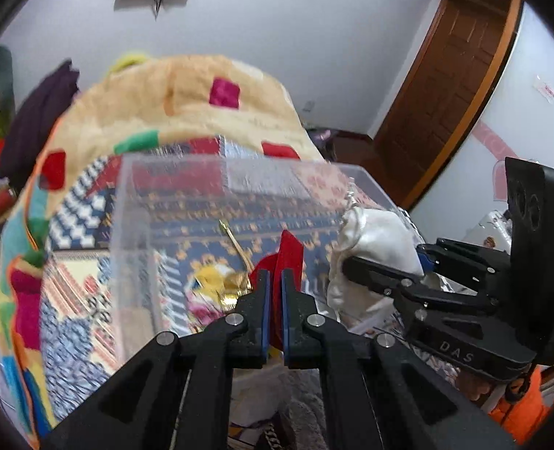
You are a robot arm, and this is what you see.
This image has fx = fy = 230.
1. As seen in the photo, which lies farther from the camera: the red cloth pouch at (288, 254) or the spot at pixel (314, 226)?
spot at pixel (314, 226)
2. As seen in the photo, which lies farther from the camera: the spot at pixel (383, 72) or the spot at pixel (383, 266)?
spot at pixel (383, 72)
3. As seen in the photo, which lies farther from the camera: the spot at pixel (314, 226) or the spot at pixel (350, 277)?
spot at pixel (314, 226)
